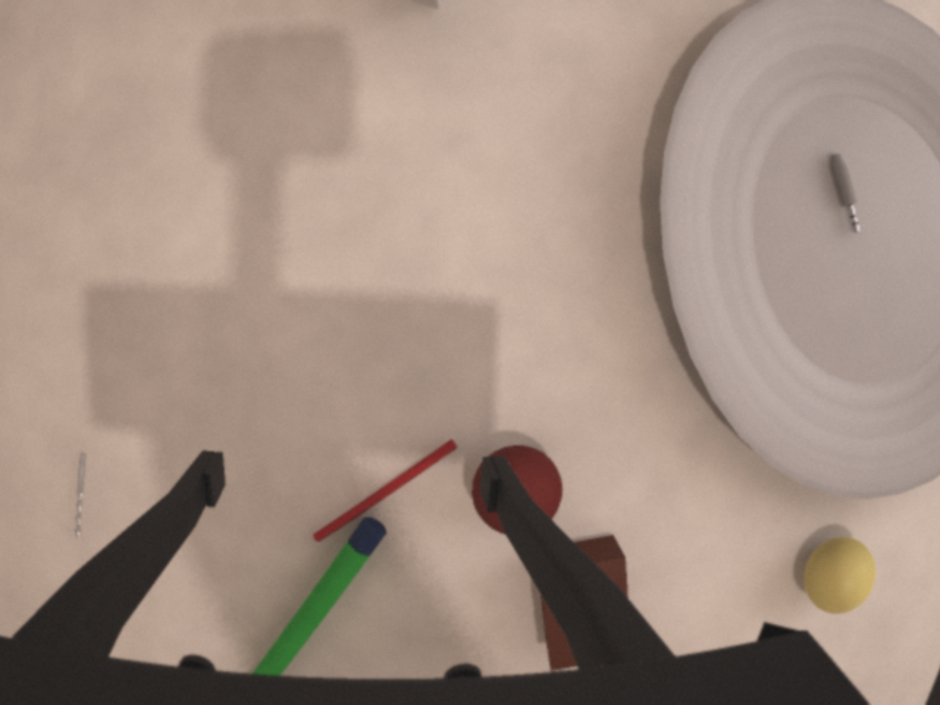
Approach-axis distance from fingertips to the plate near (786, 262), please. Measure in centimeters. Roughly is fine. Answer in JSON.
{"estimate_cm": 9}
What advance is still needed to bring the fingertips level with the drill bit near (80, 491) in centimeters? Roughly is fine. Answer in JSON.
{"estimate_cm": 13}
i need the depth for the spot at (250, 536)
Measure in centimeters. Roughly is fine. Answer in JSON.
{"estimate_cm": 30}
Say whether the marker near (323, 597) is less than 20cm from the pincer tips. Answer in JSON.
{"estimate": true}
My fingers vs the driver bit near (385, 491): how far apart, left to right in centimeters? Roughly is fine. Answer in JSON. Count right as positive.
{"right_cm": 1}
